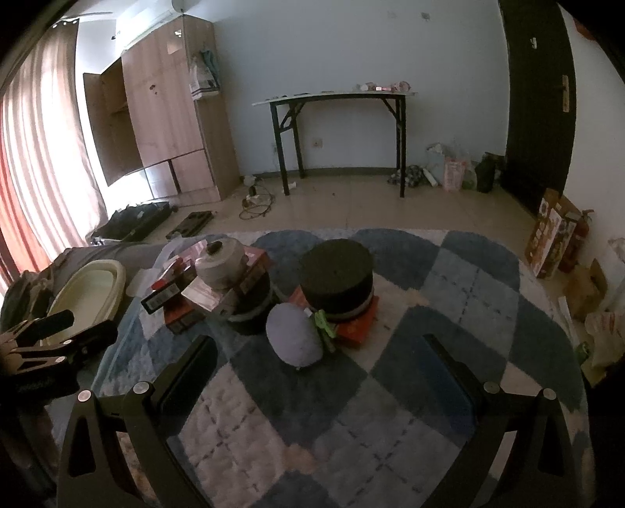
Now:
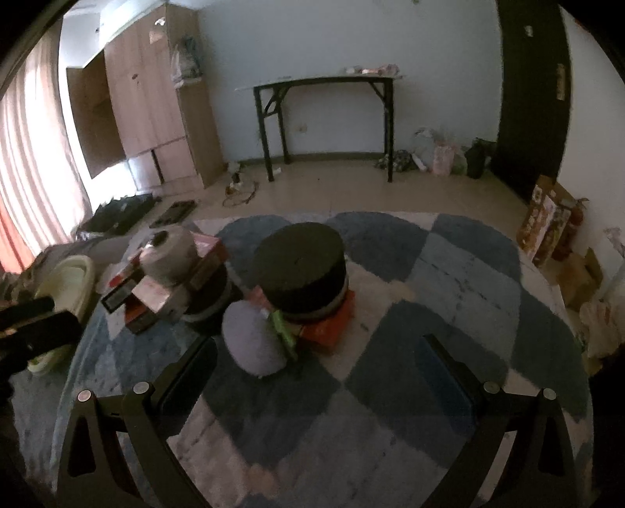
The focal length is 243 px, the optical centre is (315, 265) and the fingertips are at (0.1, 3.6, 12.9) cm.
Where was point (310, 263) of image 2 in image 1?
[347, 273]
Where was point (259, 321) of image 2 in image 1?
[303, 320]
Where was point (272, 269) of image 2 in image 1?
[318, 277]
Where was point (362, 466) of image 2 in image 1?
[386, 442]
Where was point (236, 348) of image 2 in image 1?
[280, 343]
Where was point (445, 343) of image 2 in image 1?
[449, 344]
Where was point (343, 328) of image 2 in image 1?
[369, 327]
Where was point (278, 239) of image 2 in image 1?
[318, 253]
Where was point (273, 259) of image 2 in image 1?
[314, 269]
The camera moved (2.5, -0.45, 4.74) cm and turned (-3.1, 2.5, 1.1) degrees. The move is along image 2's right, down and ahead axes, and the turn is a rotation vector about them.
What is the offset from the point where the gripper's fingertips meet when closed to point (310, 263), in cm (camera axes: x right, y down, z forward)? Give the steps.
In image 1: (347, 273)
Lens distortion: small
With the camera's turn undone = (347, 273) rotated by (3.1, -2.5, -1.1) degrees = (336, 259)
Disparity in x = 336 - 310 = 26 px
Pixels from centre = 336 - 315 = 21 px
Depth = (focal length × move right - pixels from centre × move ahead) / disparity = (243 × 2.5 - 21 × 4.74) / 26 = (607.5 - 99.54) / 26 = 507.96 / 26 = 19.5 cm
Right of the camera = (x - centre x) × depth / focal length = (310 - 315) × 19.5 / 243 = -0.4 cm
Down from the camera = (y - centre y) × depth / focal length = (263 - 265) × 19.5 / 243 = -0.2 cm
Offset = (right, down, depth) - fingertips = (-0.4, -0.2, 19.5) - (0.1, 3.6, 12.9) = (-0.5, -3.8, 6.6) cm
Would the fingertips close on that exact spot? no
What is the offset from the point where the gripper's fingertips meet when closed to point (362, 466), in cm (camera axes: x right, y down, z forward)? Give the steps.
In image 1: (386, 442)
Lens distortion: too large to triangulate
Estimated depth ≈ 14.3 cm
Right of the camera ≈ 3.8 cm
Down from the camera ≈ 16.2 cm
Offset = (right, down, depth) - fingertips = (3.8, 16.2, 14.3) - (0.1, 3.6, 12.9) = (3.7, 12.6, 1.4) cm
Would the fingertips close on that exact spot? no
